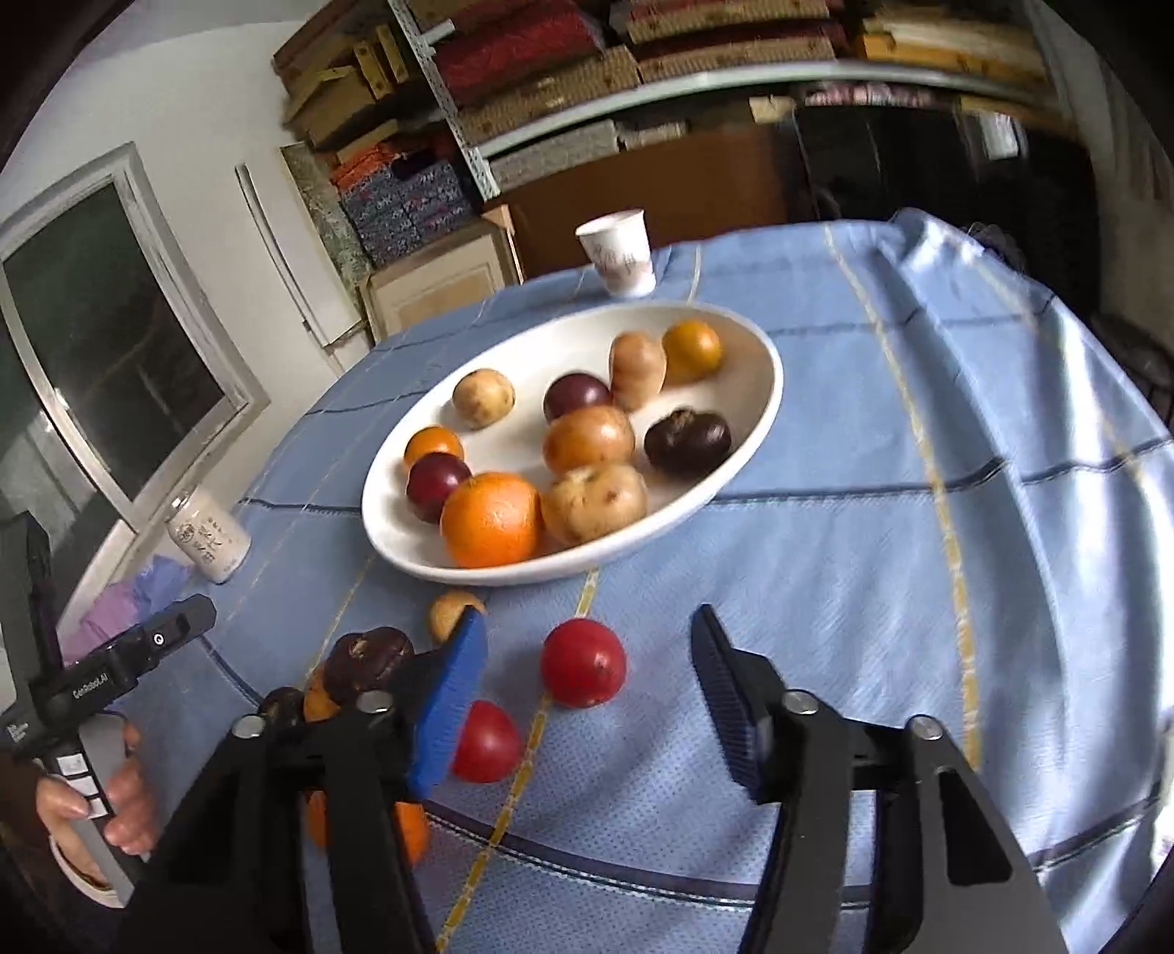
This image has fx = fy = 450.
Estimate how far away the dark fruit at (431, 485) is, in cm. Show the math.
True span ≈ 3.7 cm
Edges: (414, 511), (452, 455)
Span in the image = √((452 - 414)² + (511 - 455)²) = 68 px
Depth = focal length × true span / span in the image = 450 × 3.7 / 68 = 24.5 cm
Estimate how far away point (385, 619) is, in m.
0.227
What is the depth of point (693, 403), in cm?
26.0
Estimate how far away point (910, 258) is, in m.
0.308
